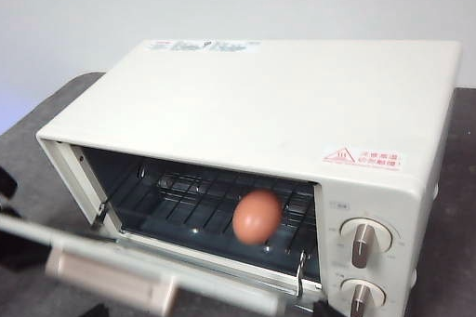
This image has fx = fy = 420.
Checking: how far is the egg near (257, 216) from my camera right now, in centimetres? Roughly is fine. 39 cm
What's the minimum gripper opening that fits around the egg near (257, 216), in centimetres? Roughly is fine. 5 cm
